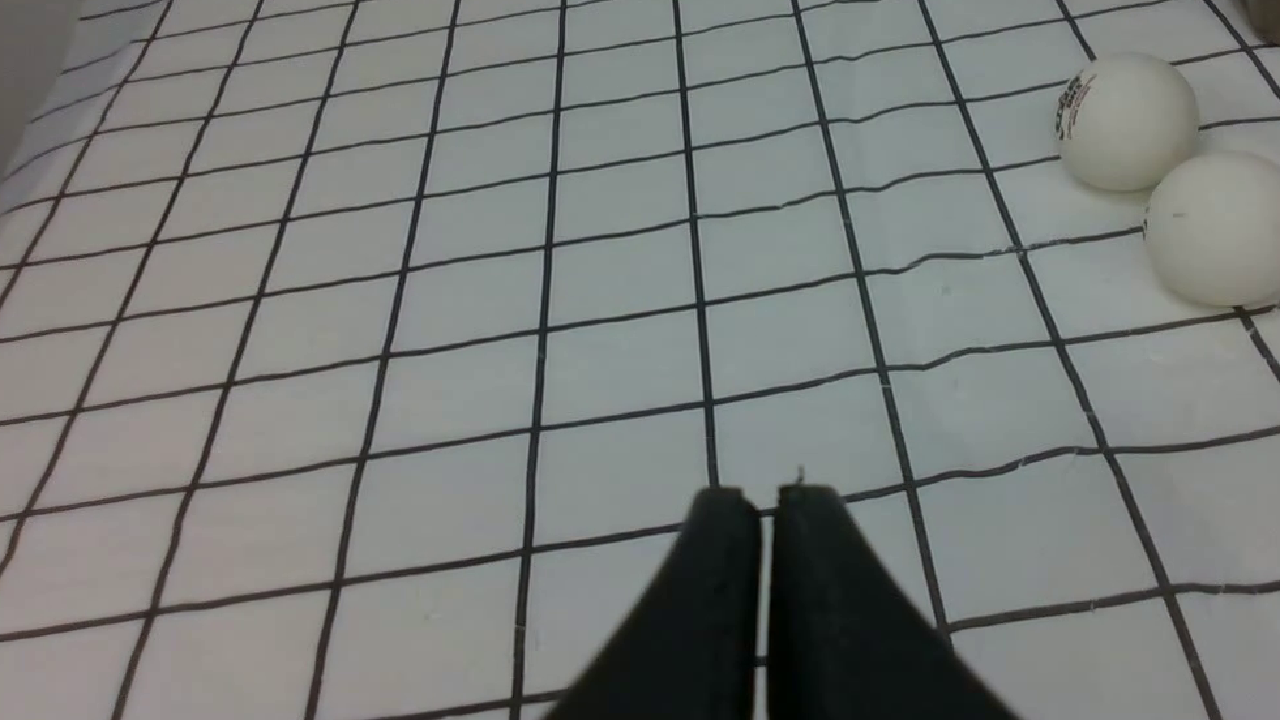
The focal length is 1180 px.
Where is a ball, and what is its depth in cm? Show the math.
Location: (1231, 227)
Endpoints: (1228, 151), (1228, 305)
Size in pixels = 305 - 151 = 154 px
Actual size: about 4.2 cm
Depth = focal length * actual size / size in pixels = 1180 * 4.2 / 154 = 32.2 cm
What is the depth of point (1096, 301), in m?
0.335
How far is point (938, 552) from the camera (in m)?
0.285
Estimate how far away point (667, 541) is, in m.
0.299
